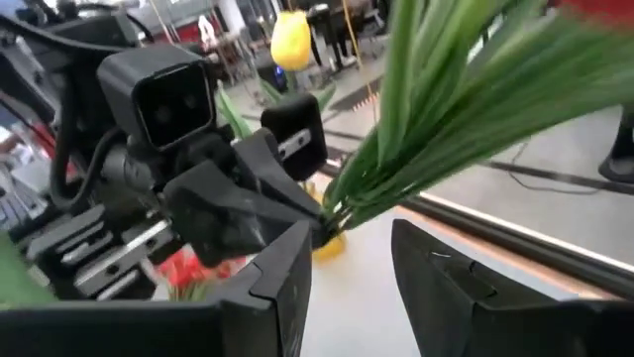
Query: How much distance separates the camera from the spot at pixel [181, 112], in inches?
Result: That's 7.1 inches.
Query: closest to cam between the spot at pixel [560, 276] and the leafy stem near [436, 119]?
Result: Going with the leafy stem near [436, 119].
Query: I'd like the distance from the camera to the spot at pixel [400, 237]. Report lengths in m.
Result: It's 0.095 meters away.
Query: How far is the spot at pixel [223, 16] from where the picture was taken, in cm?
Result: 497.2 centimeters from the camera.
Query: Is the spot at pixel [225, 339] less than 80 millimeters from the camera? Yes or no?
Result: Yes
